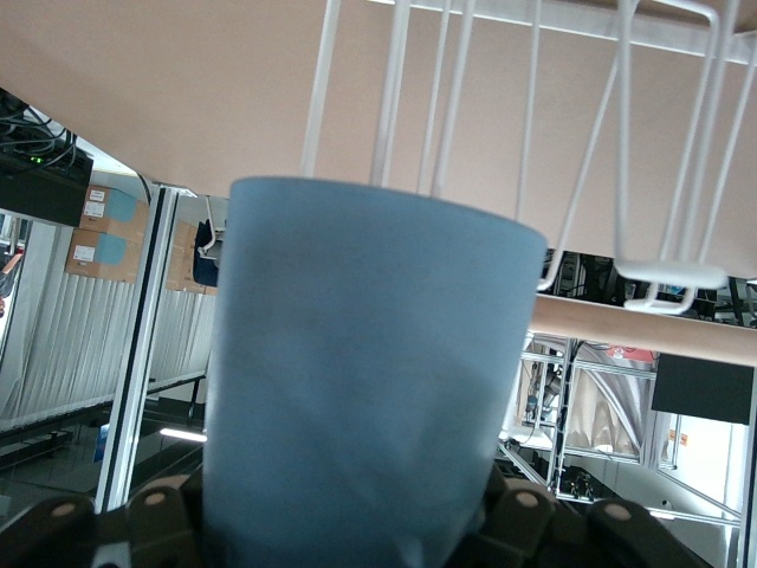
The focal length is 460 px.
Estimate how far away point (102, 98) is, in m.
0.481
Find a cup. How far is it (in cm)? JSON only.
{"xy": [368, 379], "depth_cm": 8.3}
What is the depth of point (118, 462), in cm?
78.2
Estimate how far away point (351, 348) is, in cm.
8.3
